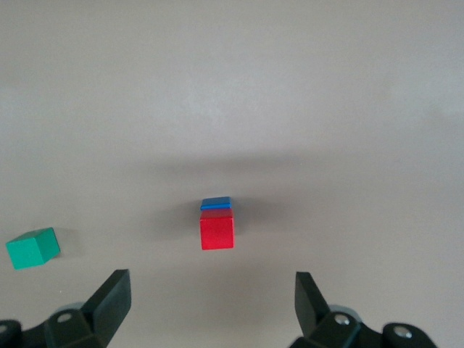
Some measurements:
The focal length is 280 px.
Q1. how wide is the red block at (216,221), more than 20 mm?
A1. yes

Q2. Tell me the distance from the viewpoint to the red block at (216,221).
A2. 411 mm

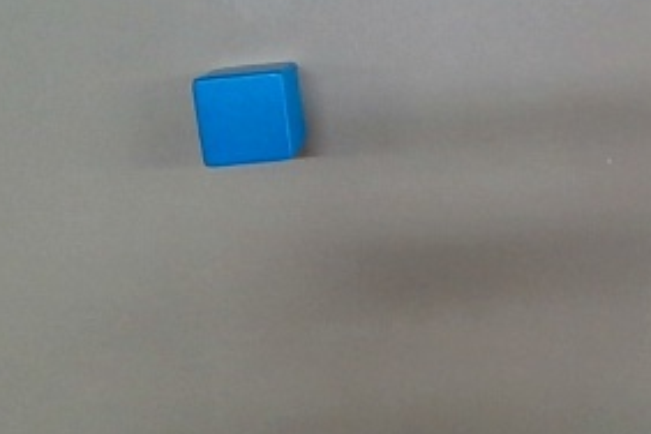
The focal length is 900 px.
Q3. how wide is the blue block at (250,107), more than 40 mm?
A3. yes

Q4. Tell me the distance from the viewpoint to the blue block at (250,107).
A4. 483 mm

